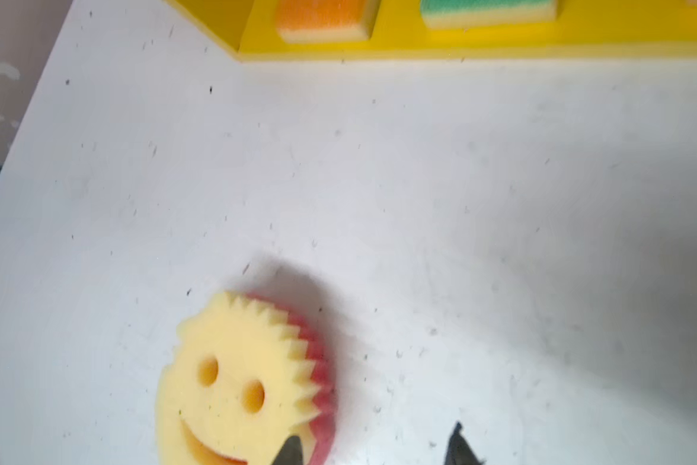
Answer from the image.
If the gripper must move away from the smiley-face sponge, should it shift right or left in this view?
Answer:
Right.
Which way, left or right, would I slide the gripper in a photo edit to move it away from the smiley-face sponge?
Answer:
Right.
